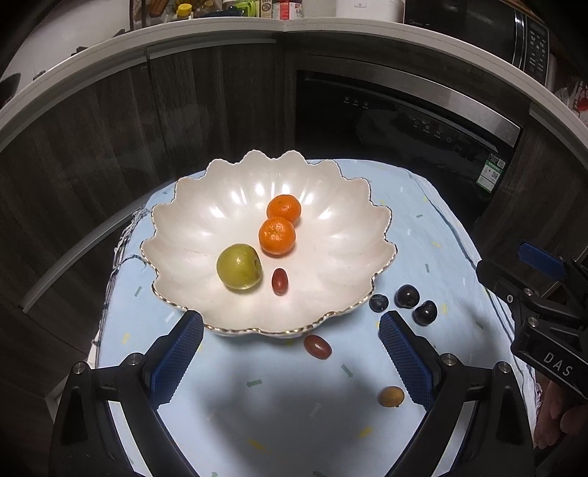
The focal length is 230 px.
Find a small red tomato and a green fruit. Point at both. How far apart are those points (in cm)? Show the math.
Small red tomato: at (280, 281), depth ≈ 23.7 cm
Green fruit: at (239, 266), depth ≈ 21.6 cm
Offset across the image ≈ 4.2 cm
Depth offset = 23.7 - 21.6 = 2.1 cm
Distance = √(offset across the image² + depth offset²) = √(4.2² + 2.1²) = 4.7 cm
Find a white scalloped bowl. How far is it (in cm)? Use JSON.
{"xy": [341, 228], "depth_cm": 29.9}
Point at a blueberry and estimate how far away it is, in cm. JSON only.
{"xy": [379, 302], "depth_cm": 23.2}
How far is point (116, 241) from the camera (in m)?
0.438
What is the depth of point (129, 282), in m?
0.243
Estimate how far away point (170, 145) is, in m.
0.432
